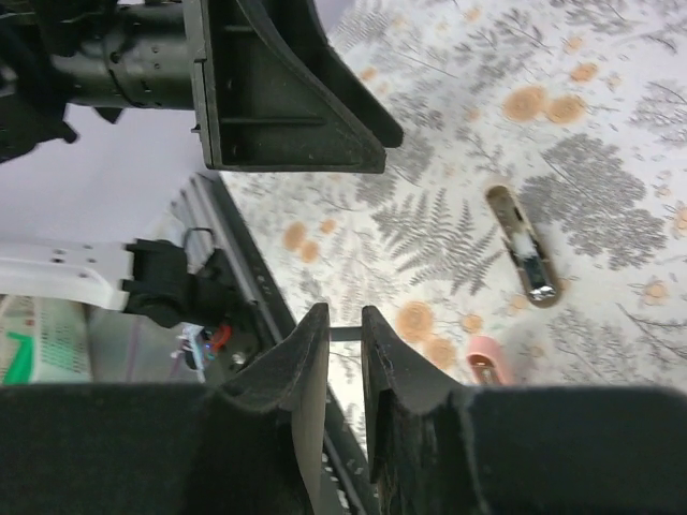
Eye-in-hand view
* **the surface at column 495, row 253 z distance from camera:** 37.5 cm
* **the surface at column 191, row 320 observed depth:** 52.2 cm
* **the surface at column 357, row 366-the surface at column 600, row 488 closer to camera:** The surface at column 600, row 488
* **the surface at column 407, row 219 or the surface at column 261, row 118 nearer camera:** The surface at column 261, row 118
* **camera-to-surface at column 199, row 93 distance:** 18.8 cm
